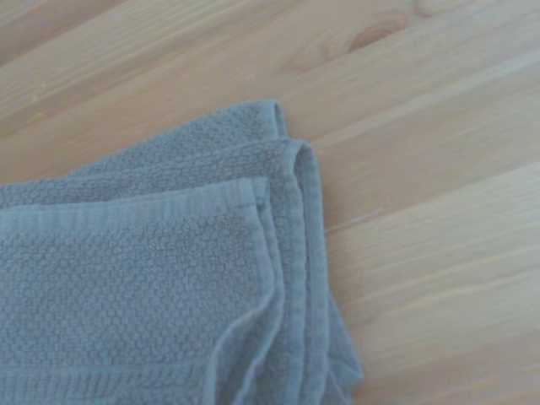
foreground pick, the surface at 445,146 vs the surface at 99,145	The surface at 445,146
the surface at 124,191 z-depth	28.3 cm
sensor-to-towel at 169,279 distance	26.2 cm
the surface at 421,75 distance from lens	26.9 cm
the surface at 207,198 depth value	26.2 cm
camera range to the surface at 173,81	32.1 cm
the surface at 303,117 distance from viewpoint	28.5 cm
